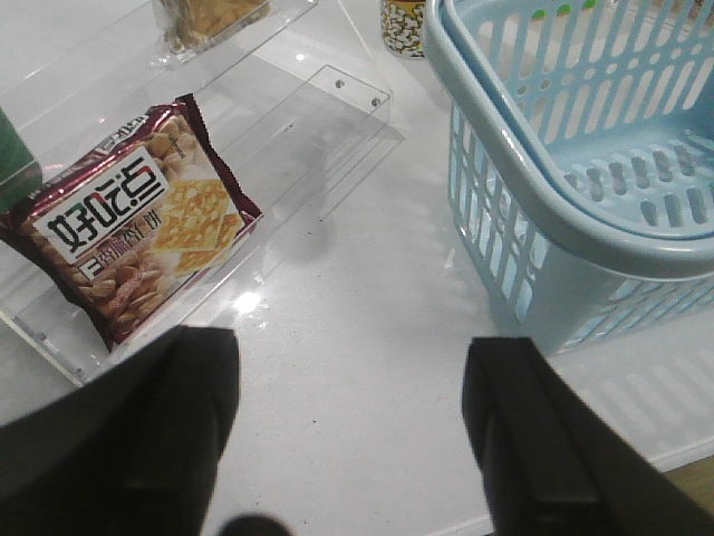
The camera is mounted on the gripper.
How far back from the lens is point (354, 203) (cm)? Round it.
Answer: I'd say 47 centimeters.
Report the depth value at point (290, 246). Report lengths in cm. Round it.
Answer: 45 centimeters or so.
If I'm looking through this camera, how far away is point (616, 466) (cm)? Round it.
Answer: Looks like 8 centimeters.
Is it point (528, 75) or point (187, 373) that's closer to the camera?
Answer: Point (187, 373) is nearer.
